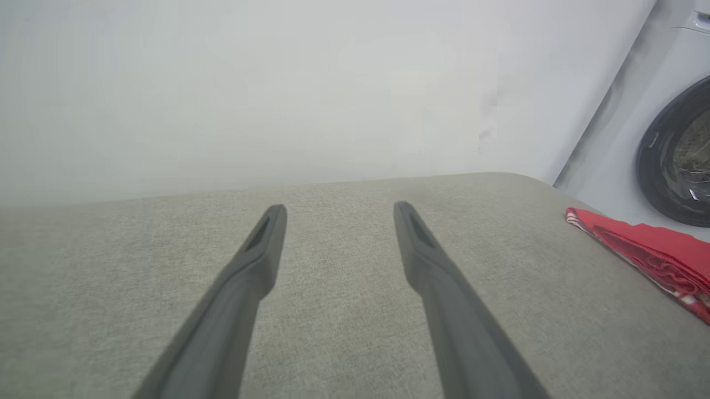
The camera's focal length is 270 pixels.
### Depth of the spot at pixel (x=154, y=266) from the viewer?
Approximately 8.5 inches.

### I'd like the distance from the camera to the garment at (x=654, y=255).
Approximately 11.8 inches.

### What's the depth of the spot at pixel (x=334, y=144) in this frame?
Approximately 21.9 inches.

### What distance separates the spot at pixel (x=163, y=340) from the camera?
Approximately 6.5 inches.

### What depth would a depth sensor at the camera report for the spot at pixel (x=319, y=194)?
Approximately 14.3 inches.

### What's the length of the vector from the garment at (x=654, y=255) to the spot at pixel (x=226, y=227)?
Approximately 19.0 inches.

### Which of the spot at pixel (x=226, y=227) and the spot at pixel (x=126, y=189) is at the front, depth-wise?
The spot at pixel (x=226, y=227).

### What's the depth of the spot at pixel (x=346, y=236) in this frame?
Approximately 11.1 inches.

